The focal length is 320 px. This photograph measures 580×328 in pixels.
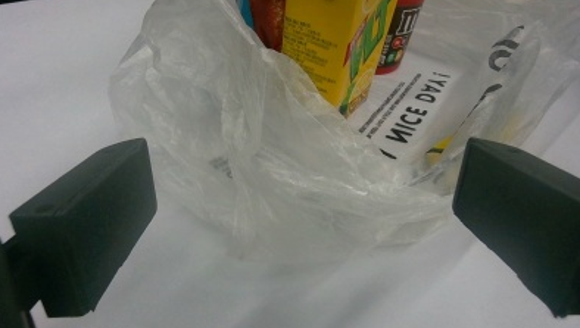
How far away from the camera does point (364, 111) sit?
23.9 cm

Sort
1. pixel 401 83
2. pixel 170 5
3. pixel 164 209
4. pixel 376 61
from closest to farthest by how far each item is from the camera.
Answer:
pixel 170 5 → pixel 164 209 → pixel 376 61 → pixel 401 83

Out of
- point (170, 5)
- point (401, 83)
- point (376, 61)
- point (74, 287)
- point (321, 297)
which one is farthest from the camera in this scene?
point (401, 83)

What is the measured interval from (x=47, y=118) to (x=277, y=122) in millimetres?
168

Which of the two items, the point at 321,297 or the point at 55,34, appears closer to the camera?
the point at 321,297

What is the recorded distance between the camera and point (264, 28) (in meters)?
0.208

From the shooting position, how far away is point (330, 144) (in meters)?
0.146

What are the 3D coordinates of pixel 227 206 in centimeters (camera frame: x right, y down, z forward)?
(-3.2, 2.2, 16.4)

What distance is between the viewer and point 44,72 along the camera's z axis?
240 mm

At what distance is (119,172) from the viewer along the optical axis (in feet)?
0.241

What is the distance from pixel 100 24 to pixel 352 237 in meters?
0.326

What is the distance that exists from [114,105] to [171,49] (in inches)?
2.50

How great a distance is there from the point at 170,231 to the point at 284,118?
0.079 meters

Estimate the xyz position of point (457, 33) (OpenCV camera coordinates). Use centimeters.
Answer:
(15.7, -12.3, 30.1)

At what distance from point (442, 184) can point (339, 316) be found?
0.076 meters

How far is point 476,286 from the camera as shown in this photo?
151mm

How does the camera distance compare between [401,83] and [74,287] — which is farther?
[401,83]

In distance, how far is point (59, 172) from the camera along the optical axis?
0.174 meters

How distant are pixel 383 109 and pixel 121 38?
24.5 cm

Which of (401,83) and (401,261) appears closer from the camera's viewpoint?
(401,261)

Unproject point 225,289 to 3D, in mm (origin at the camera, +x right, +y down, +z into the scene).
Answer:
(-28, 54, 138)

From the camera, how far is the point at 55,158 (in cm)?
18.0

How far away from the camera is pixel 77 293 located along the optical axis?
2.38 inches
